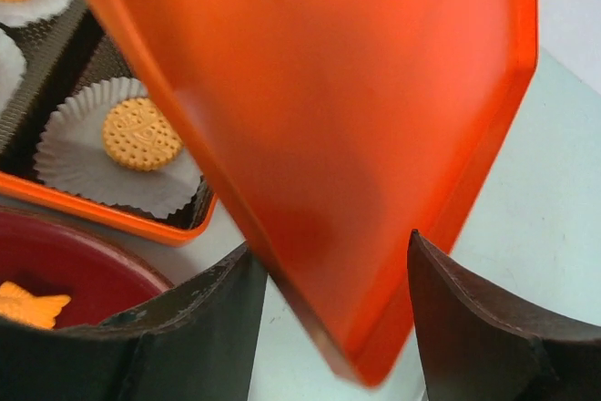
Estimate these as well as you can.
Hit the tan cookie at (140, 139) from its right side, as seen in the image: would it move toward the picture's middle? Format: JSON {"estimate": "no"}
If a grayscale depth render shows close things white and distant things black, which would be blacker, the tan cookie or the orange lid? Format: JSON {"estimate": "the tan cookie"}
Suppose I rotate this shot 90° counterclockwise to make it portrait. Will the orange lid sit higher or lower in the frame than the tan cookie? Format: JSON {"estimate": "higher"}
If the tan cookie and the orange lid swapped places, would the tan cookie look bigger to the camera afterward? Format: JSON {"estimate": "yes"}
